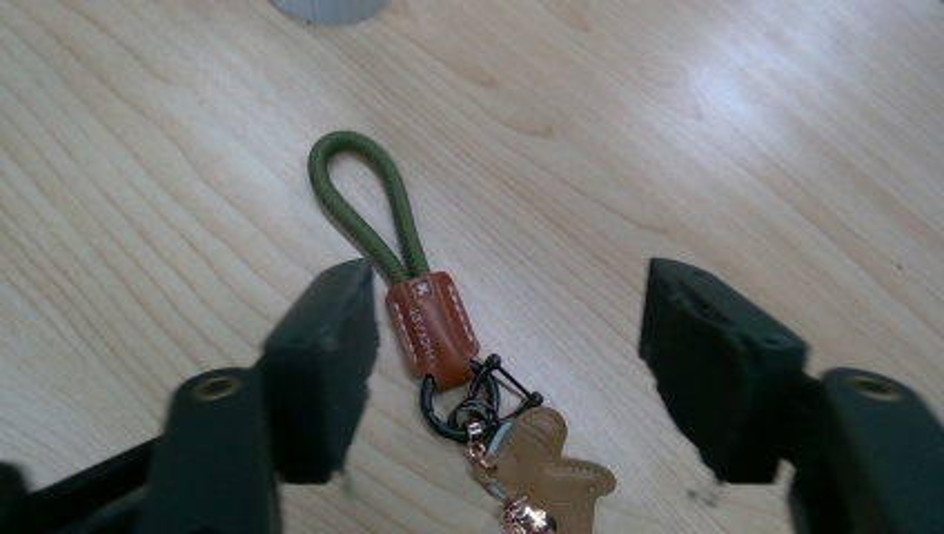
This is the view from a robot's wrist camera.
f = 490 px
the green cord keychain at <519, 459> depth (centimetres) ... 16.3
